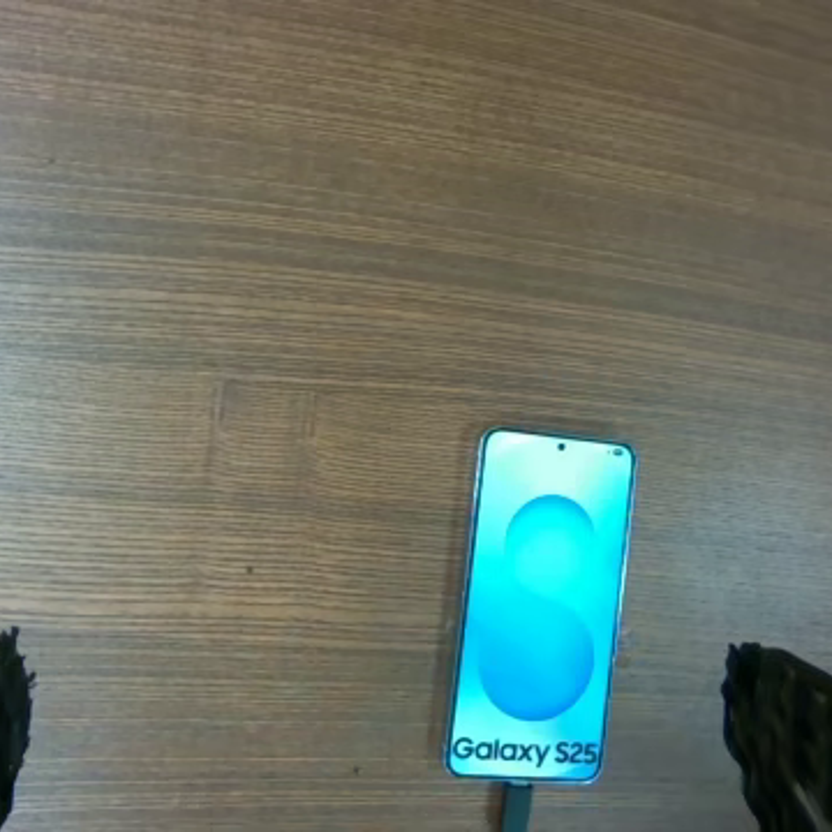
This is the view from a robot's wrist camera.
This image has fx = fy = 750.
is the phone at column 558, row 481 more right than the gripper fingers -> yep
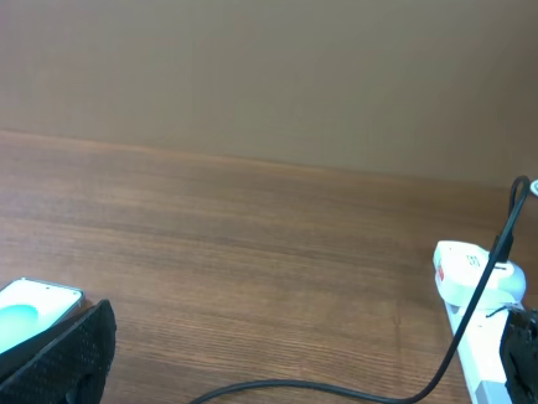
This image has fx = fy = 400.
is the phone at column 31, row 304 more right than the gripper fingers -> nope
